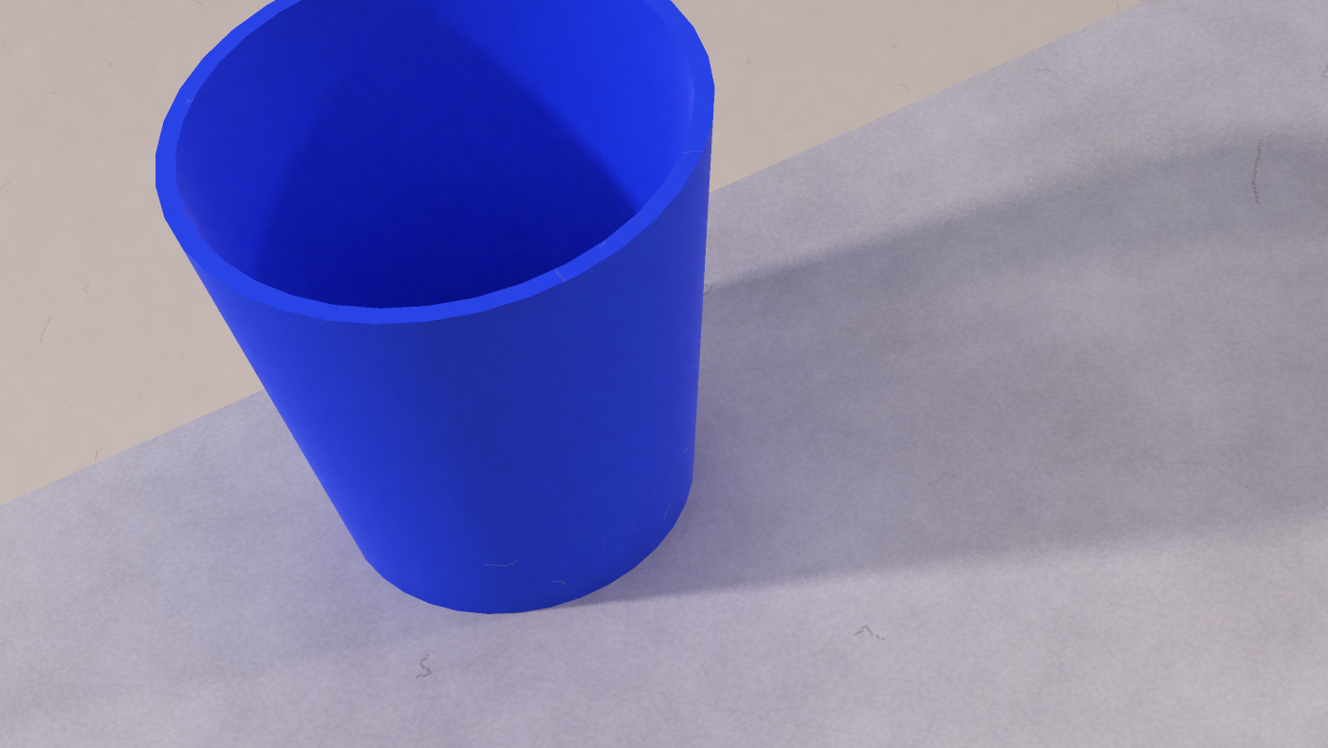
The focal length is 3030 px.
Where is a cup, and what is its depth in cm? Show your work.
Pixel: (450, 202)
Edges: (217, 307), (702, 307)
Apparent size = 702 - 217 = 485 px
True size ≈ 7.2 cm
Depth = focal length * true size / apparent size = 3030 * 7.2 / 485 = 45.0 cm
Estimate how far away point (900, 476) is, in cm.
48.5
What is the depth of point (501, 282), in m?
0.502
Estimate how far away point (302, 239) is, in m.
0.478
